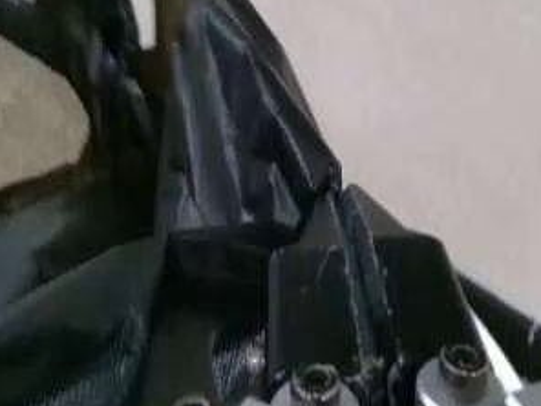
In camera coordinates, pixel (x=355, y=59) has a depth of 20 inches.
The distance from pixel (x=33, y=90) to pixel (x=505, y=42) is 19 inches.
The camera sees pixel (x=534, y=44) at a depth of 17 inches.
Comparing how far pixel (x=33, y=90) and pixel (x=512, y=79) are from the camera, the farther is pixel (x=33, y=90).
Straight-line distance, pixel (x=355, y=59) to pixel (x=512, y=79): 5 inches.
